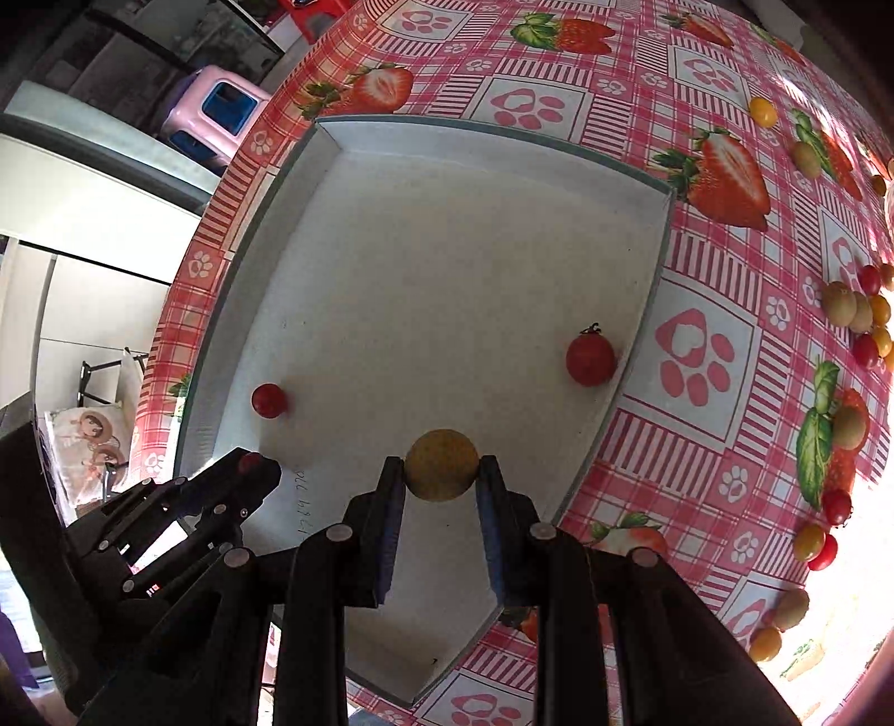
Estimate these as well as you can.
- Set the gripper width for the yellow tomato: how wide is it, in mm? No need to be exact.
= 25
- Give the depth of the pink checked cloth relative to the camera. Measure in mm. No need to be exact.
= 126
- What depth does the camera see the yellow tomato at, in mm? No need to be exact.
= 109
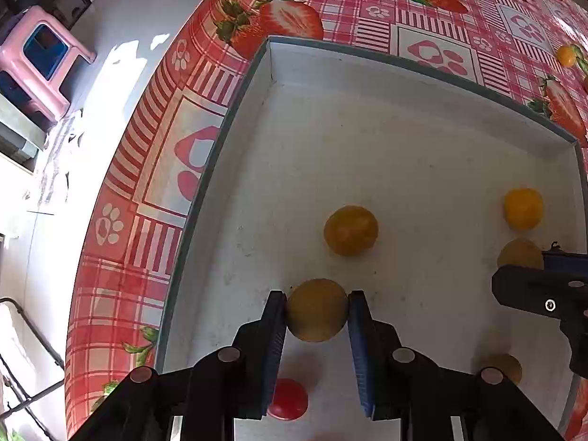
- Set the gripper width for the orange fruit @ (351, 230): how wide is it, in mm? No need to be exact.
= 24
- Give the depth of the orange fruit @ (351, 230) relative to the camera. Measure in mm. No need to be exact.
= 123
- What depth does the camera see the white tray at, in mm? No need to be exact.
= 134
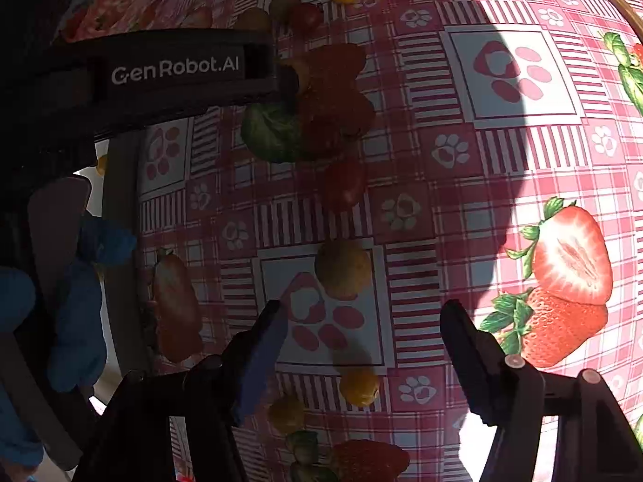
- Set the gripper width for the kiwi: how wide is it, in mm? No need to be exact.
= 25
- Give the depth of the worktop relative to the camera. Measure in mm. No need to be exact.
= 127
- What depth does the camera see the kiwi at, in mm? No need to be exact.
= 123
